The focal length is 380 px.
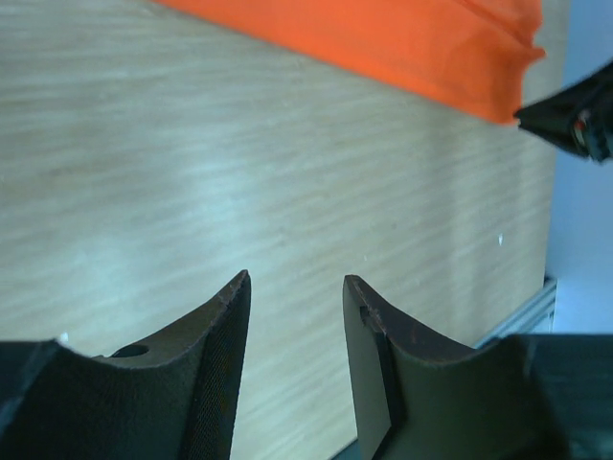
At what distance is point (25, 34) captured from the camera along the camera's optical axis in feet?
0.653

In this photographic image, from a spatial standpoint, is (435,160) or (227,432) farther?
(435,160)

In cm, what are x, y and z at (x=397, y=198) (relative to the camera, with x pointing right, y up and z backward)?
(9.6, 3.5, -40.1)

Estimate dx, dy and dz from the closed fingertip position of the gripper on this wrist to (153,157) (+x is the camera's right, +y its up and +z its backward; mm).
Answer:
(-99, 68, -100)

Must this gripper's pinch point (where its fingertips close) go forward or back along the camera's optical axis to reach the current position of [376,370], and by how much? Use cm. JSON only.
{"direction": "back", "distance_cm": 6.8}

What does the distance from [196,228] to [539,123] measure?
0.391 metres

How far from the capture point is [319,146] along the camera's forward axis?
32.6cm

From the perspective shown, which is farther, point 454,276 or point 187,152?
point 454,276

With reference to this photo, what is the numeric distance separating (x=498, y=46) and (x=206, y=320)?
19.21 inches

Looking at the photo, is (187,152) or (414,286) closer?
(187,152)

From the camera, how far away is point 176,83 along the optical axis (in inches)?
9.77

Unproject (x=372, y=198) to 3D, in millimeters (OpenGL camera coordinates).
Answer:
(65, 33, -378)

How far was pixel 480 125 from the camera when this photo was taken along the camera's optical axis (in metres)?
0.460

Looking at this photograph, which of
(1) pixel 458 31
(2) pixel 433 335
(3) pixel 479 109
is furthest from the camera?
(3) pixel 479 109

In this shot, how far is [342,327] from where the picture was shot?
1.288ft

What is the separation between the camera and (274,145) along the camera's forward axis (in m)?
0.301

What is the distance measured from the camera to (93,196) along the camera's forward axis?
0.767 ft

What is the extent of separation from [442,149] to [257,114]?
0.239 meters

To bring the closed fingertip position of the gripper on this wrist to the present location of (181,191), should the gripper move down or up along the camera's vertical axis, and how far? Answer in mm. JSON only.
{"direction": "up", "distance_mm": 47}

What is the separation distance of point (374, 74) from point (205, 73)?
0.159m

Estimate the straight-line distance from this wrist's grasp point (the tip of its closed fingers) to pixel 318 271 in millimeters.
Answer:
208

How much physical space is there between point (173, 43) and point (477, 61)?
1.117 feet

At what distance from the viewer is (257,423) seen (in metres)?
0.352

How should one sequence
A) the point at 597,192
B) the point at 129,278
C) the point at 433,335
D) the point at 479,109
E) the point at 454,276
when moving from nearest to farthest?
the point at 433,335
the point at 129,278
the point at 479,109
the point at 454,276
the point at 597,192

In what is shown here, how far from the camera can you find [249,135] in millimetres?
286

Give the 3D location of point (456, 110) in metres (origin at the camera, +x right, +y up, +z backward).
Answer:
(0.170, 0.139, -0.427)

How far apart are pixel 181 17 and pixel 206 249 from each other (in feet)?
0.520
